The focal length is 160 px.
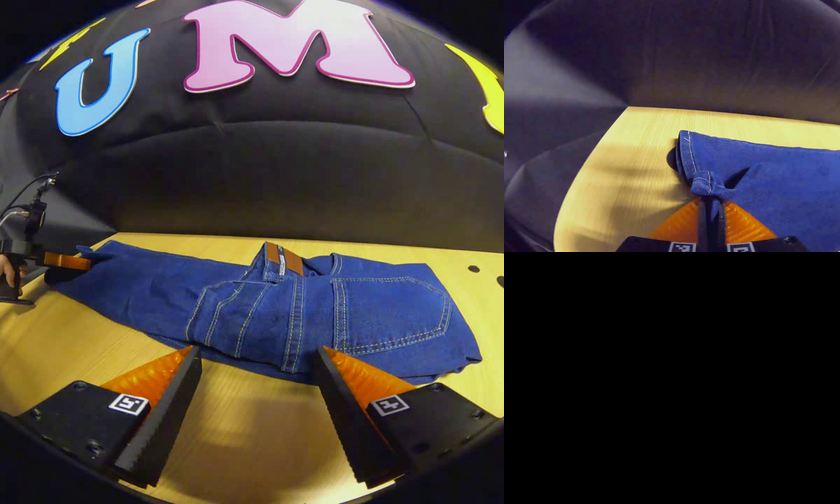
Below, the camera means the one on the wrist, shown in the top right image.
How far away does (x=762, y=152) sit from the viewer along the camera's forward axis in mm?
191

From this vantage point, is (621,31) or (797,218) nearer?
(797,218)

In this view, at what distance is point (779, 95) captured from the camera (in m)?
0.241

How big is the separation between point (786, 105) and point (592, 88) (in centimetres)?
39.1

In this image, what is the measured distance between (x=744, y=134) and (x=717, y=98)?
0.090 m

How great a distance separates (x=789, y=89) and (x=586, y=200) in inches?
15.00

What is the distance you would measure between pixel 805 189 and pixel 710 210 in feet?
0.468

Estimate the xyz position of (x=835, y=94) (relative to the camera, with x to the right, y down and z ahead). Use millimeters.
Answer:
(330, -85, 190)

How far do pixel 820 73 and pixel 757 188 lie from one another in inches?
9.77

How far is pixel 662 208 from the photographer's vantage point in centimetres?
15.6

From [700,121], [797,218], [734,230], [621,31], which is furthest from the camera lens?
[700,121]

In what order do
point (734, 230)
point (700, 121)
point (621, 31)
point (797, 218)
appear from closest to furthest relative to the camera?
1. point (734, 230)
2. point (797, 218)
3. point (621, 31)
4. point (700, 121)

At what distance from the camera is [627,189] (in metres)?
0.178

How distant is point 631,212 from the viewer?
0.153 metres

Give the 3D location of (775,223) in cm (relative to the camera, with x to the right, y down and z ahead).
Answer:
(9.9, 11.6, 10.7)

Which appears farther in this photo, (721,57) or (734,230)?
(721,57)

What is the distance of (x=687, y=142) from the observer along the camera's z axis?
0.661 feet

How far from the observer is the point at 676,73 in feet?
0.796

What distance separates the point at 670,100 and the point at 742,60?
0.514 ft

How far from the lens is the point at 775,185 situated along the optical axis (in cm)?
14.9

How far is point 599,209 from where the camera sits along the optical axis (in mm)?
153

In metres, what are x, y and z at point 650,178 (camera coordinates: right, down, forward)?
(-0.030, 0.074, 0.191)

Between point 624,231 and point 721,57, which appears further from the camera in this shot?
point 721,57
